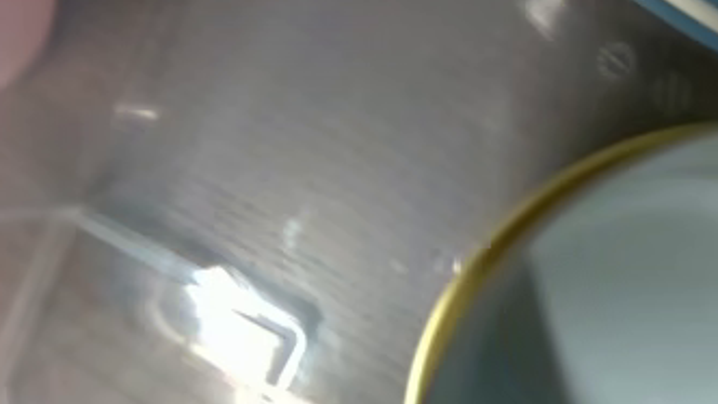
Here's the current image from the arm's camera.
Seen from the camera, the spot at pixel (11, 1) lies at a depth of 19.1 cm.
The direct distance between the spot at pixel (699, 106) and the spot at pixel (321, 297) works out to 10.7 cm.
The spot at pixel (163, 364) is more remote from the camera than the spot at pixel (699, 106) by 4.4 cm.
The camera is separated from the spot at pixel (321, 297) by 18.8 cm.
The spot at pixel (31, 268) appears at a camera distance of 20.6 cm.
